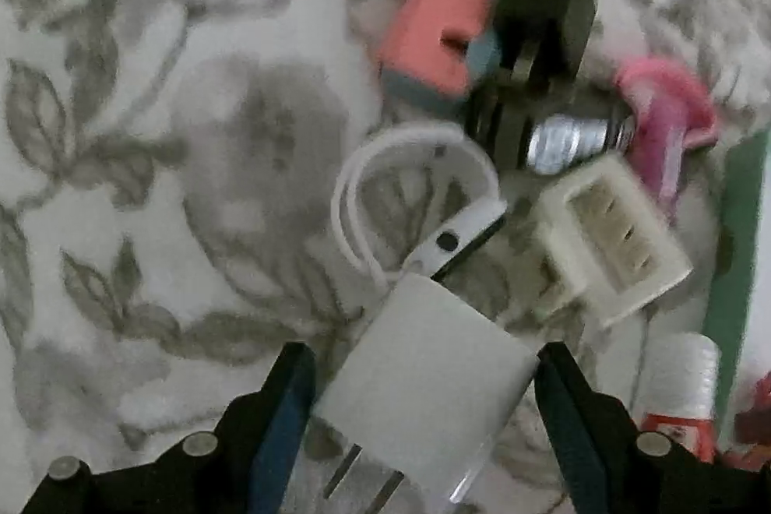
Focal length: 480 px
which one closer to camera, the grey floral bedspread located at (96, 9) or the white plug block located at (424, 393)? -> the white plug block
Check whether the width of the white plug block located at (424, 393) is under 1.9 centimetres. Return a boolean. -> false
